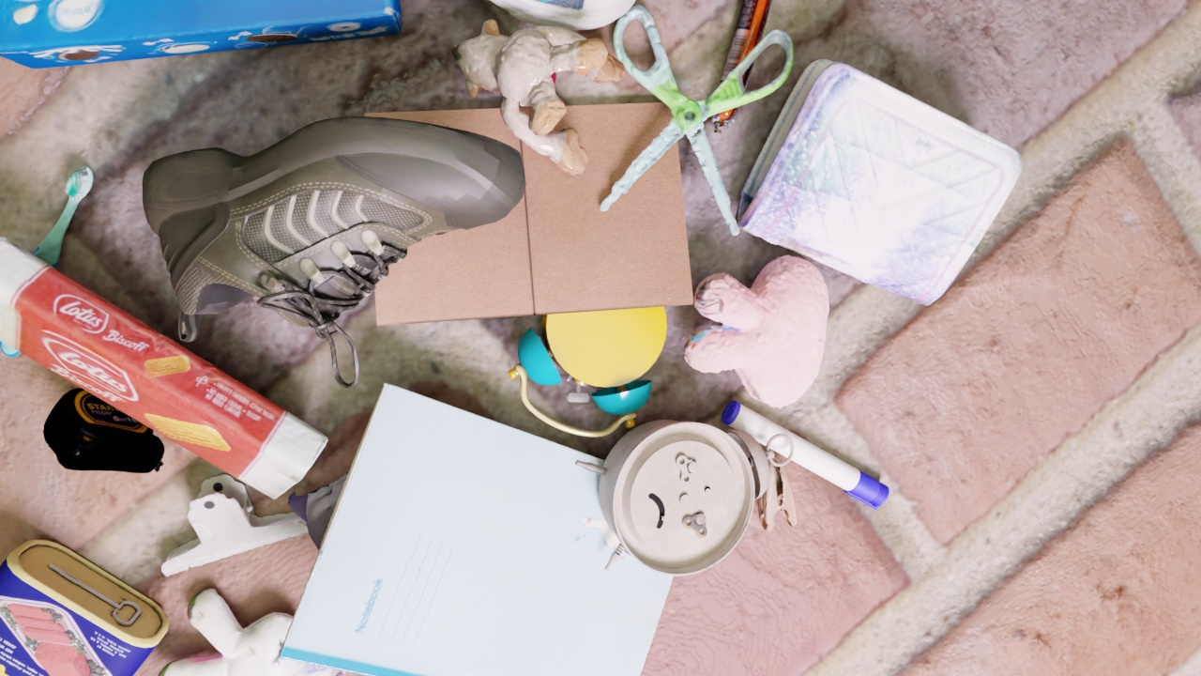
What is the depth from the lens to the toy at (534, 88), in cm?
55.4
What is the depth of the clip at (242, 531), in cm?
58.6
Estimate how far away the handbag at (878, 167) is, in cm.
60.1
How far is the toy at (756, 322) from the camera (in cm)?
60.4
